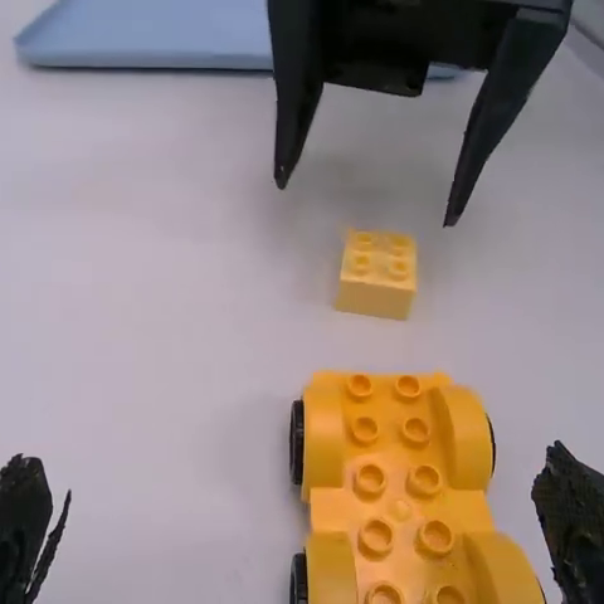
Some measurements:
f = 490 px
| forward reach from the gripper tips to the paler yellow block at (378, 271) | 0.13 meters. |
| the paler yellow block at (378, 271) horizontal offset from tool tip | Right 0.04 meters. |
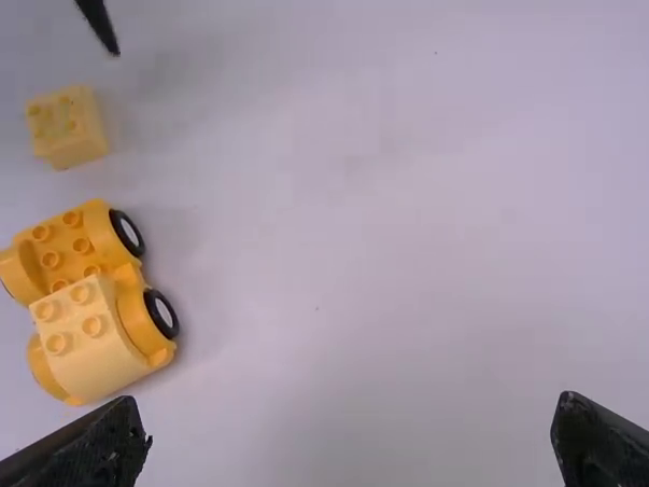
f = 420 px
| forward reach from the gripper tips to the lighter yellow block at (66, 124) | 0.17 meters. |
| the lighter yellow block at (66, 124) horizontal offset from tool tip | Left 0.16 meters. |
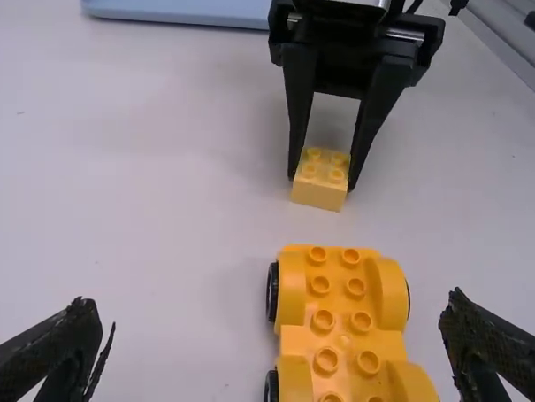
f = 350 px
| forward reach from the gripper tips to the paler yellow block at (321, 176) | 0.12 meters. |
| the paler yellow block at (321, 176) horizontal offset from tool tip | Right 0.03 meters. |
